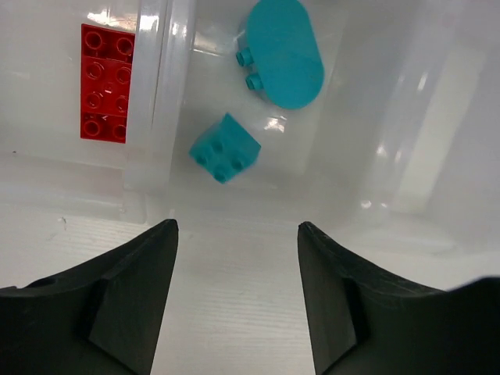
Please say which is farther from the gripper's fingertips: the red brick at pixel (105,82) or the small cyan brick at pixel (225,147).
red brick
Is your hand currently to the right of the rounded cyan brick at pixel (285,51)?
no
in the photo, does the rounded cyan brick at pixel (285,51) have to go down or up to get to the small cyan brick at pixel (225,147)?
down
